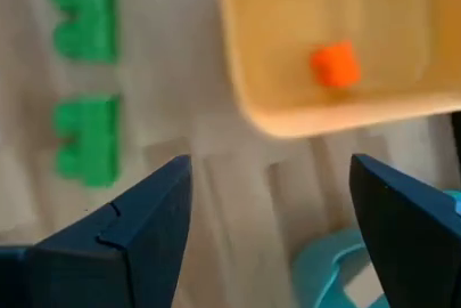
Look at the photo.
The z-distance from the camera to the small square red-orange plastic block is 28.7 centimetres.
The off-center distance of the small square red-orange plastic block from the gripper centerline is 6.4 centimetres right.
